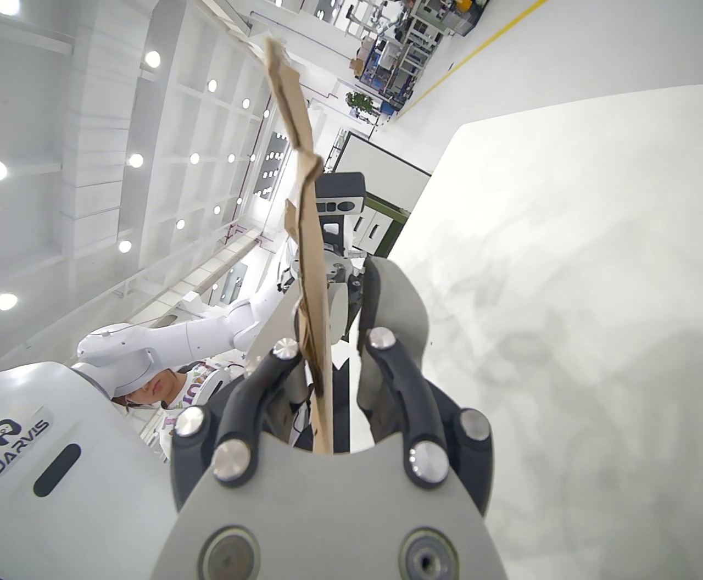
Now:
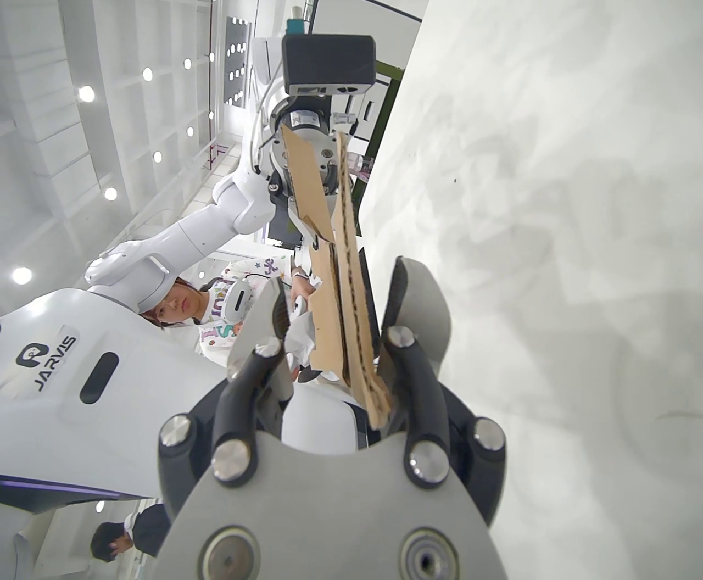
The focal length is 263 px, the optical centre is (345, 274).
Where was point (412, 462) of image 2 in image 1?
on the gripper
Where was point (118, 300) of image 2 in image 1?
[98, 384]
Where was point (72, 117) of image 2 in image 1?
[115, 175]
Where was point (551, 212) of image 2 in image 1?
[504, 412]
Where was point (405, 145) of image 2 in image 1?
hidden
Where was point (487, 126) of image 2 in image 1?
[462, 309]
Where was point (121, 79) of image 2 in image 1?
[170, 156]
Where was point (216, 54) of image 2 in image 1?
[257, 156]
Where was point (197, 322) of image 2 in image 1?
[165, 406]
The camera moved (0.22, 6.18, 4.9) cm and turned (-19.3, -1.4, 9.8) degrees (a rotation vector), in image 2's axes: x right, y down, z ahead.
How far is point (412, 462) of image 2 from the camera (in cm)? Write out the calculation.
Match in image 1: it moves with the camera, so can't triangulate
Depth by eye ~ 5.5 cm
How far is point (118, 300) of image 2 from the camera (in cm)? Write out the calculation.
Match in image 1: (98, 384)
Lens distortion: too large to triangulate
Depth by eye ~ 44.8 cm
